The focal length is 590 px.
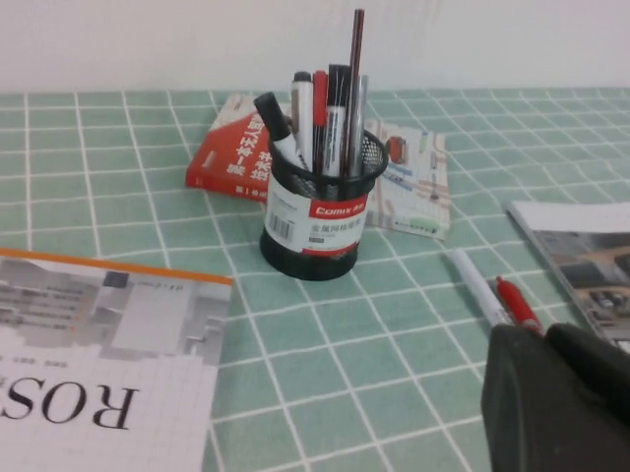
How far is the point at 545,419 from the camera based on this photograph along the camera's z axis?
0.077 meters

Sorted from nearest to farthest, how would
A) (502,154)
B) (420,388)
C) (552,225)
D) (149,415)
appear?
(149,415) < (420,388) < (552,225) < (502,154)

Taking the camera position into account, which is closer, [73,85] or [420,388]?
[420,388]

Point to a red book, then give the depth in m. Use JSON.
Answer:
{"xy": [221, 162], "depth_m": 0.581}

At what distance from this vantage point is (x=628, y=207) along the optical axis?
64.3 centimetres

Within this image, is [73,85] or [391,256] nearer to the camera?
[391,256]

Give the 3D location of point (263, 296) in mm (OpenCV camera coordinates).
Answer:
(-35, 41, 466)

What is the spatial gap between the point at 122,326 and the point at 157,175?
220 mm

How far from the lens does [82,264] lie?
0.440 m

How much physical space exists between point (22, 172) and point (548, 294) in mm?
481

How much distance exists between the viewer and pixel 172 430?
0.343 meters

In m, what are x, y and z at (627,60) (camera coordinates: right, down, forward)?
(0.471, -0.271, 0.887)

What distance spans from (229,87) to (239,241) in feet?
0.923

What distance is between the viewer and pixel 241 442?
0.363 meters

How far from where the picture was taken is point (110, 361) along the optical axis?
1.227 feet

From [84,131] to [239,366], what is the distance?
0.345m

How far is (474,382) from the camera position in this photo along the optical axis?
42.6 centimetres

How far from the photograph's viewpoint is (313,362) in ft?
1.380
